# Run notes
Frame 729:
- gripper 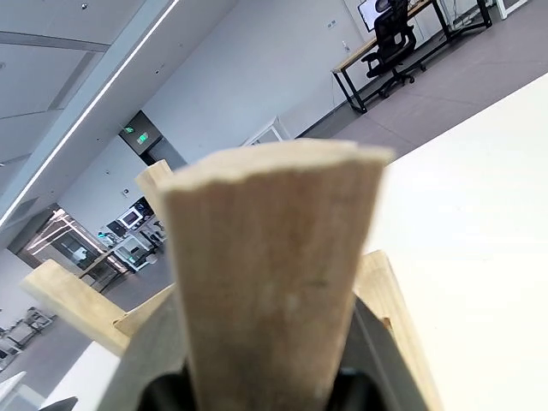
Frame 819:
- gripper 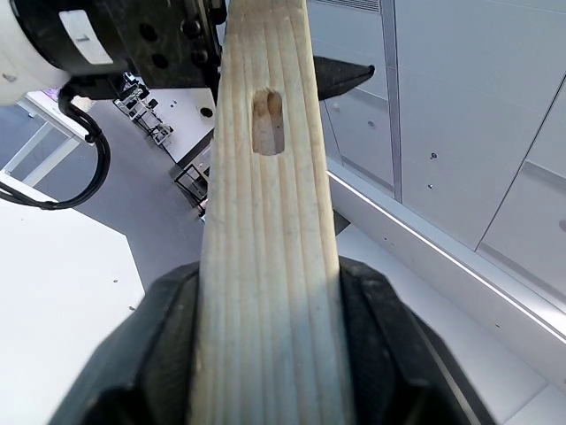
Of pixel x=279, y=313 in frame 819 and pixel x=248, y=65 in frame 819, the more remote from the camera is pixel x=248, y=65 in frame 819.
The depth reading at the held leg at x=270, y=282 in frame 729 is 4.7 cm.
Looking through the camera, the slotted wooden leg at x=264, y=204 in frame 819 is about 9.1 cm away.
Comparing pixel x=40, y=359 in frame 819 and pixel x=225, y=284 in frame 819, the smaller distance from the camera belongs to pixel x=225, y=284 in frame 819.
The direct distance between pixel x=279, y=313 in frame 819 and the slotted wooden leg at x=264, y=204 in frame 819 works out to 3.6 cm.
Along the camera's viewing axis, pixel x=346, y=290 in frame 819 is 7.7 cm out.
